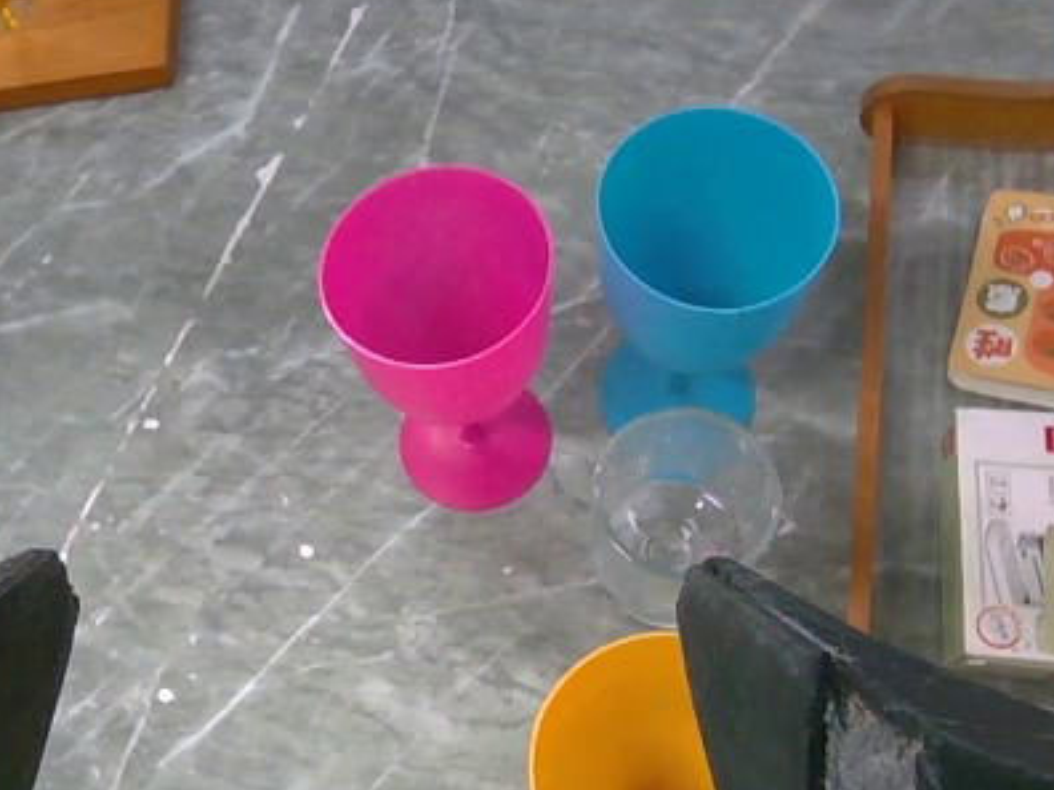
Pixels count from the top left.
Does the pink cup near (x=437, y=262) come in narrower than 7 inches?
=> yep
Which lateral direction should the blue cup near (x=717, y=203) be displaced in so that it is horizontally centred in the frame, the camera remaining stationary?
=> left
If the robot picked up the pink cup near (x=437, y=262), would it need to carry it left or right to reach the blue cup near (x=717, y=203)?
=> right
